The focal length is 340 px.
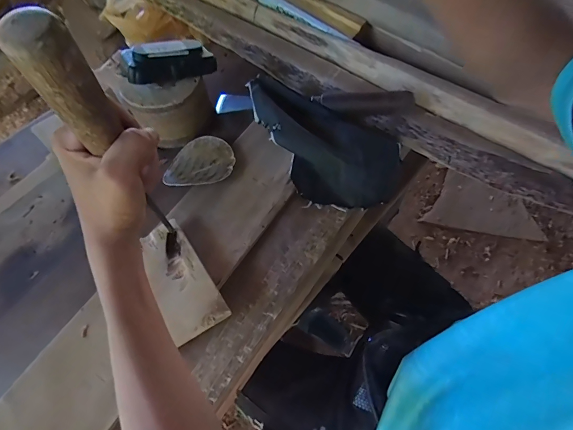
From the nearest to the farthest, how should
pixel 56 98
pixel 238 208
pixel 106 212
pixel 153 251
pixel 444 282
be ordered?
pixel 56 98 < pixel 106 212 < pixel 153 251 < pixel 238 208 < pixel 444 282

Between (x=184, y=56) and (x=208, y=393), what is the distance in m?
0.374

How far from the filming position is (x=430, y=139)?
0.437m

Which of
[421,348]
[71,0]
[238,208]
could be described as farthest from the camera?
[71,0]

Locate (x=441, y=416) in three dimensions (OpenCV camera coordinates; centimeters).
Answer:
(12.6, 16.4, 27.8)

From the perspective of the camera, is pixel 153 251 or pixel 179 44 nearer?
pixel 153 251

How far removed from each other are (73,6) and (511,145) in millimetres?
1817

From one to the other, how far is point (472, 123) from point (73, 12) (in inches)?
69.34

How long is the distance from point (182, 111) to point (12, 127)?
1.839 m

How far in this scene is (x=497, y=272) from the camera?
1140 mm

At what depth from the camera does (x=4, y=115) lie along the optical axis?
1.685m

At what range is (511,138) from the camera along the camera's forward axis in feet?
1.363

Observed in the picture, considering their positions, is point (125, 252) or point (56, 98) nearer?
point (56, 98)

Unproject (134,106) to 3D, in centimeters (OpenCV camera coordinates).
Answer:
(-18.1, -13.0, 40.9)

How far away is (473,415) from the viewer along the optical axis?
0.798ft

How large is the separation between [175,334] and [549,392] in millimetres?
288

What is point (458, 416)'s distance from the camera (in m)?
0.257

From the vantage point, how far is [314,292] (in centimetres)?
47.8

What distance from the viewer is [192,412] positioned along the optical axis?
232 millimetres

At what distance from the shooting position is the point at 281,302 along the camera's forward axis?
36.4 centimetres

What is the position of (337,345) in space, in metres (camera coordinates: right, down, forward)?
(0.154, 0.398, 1.040)

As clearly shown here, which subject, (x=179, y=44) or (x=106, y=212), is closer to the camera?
(x=106, y=212)

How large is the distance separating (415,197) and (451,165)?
861 millimetres
